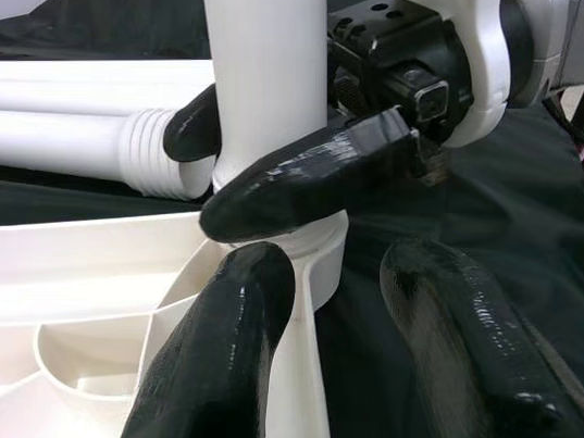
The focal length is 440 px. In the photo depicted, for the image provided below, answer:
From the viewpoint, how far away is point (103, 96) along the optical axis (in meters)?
0.266

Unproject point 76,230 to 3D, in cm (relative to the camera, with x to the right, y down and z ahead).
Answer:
(-8.5, 0.5, 17.6)

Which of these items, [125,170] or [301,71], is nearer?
[301,71]

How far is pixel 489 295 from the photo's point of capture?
2.64 inches

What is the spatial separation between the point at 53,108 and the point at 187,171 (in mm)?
115

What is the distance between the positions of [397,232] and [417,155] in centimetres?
8.1

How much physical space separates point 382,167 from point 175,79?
18.6cm

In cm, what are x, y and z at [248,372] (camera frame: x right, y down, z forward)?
(-0.6, 2.1, 6.0)

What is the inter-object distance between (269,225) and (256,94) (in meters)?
0.042

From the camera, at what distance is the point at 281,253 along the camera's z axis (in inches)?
3.79

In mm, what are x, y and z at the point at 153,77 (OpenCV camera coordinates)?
(-87, -89, 279)

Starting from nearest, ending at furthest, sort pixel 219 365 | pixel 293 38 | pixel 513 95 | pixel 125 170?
pixel 219 365 → pixel 293 38 → pixel 513 95 → pixel 125 170

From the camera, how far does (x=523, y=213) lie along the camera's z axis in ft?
0.731

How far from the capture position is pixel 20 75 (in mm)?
303

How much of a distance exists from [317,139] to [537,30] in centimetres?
9.8

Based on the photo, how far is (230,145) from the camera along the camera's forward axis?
155 mm

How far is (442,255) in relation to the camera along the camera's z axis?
81 millimetres

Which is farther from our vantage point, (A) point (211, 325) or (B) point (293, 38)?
(B) point (293, 38)

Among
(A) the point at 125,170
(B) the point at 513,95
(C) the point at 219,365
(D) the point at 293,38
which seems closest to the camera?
(C) the point at 219,365

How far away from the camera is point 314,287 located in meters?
0.163

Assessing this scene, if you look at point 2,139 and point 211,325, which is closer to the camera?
point 211,325

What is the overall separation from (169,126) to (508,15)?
13.7 cm

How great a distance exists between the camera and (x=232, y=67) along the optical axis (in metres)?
0.139
